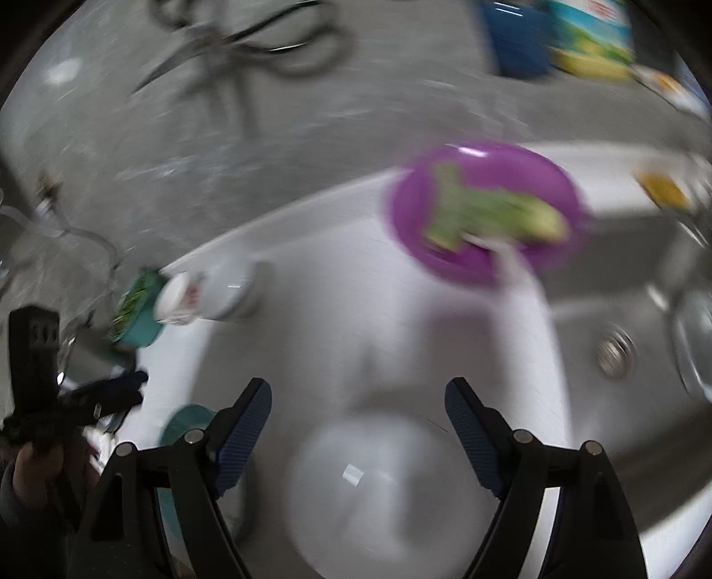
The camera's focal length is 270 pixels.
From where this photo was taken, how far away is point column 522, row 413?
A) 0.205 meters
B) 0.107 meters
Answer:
A) 0.205 meters
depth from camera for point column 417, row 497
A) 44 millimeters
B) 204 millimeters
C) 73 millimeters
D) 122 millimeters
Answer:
B) 204 millimeters
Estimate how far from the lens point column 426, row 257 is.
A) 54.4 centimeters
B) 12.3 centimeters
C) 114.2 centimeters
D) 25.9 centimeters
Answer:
D) 25.9 centimeters
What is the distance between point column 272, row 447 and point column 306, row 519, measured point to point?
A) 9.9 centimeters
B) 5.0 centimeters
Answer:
A) 9.9 centimeters
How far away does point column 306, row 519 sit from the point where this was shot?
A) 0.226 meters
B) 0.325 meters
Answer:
A) 0.226 meters
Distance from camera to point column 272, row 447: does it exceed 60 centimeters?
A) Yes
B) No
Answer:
B) No
